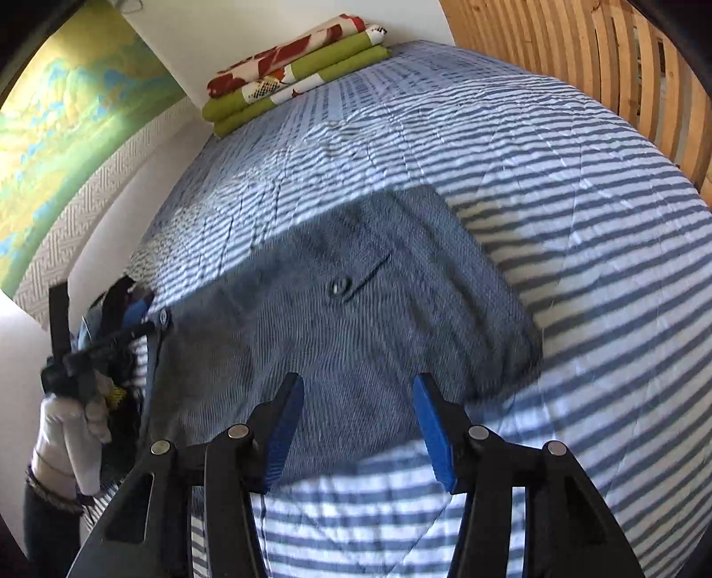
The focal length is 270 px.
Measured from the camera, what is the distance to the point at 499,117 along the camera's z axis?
0.939ft

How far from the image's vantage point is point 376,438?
160 mm

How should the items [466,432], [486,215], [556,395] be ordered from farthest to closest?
[486,215], [556,395], [466,432]

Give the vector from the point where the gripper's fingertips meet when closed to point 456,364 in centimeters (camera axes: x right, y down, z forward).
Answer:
(6.0, -0.1, 2.7)

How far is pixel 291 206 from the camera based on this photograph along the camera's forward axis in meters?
0.350

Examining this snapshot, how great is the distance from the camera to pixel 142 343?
37.7cm

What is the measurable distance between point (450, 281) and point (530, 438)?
118 millimetres

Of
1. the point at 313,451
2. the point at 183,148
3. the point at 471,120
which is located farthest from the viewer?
the point at 183,148

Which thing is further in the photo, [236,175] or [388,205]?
[236,175]

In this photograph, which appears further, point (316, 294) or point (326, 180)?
point (326, 180)

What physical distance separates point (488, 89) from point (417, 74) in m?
0.286

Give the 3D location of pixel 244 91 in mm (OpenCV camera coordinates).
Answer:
(-458, -885, 794)

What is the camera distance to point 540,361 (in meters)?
0.149

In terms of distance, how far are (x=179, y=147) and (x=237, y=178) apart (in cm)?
88.1

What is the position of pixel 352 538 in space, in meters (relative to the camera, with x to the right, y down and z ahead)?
(-0.003, 0.158, 0.138)

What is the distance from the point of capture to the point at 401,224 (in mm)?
213

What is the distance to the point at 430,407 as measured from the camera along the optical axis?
90 millimetres

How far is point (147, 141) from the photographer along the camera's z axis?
2.465 feet

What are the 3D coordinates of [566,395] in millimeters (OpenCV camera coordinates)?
(135, 57, 132)

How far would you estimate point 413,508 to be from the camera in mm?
137

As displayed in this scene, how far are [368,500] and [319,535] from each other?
5.0 cm

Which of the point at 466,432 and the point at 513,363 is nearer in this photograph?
the point at 466,432

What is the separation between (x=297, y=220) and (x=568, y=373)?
0.321 meters

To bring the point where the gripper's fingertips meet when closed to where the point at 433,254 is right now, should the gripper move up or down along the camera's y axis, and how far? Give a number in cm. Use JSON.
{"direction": "up", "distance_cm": 7.5}

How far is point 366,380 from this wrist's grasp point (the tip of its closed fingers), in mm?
54

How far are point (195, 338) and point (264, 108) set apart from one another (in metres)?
1.082

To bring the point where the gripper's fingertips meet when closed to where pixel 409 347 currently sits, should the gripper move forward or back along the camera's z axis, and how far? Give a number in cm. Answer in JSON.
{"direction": "forward", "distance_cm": 4.7}
